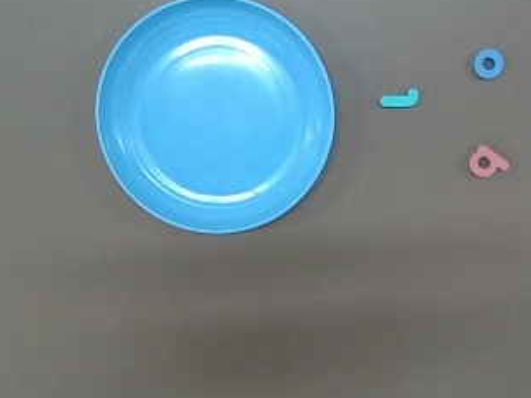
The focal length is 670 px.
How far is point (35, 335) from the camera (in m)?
0.604
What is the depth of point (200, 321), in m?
0.604
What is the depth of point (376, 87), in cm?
57.7
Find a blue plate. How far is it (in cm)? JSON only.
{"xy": [214, 93], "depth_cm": 57.0}
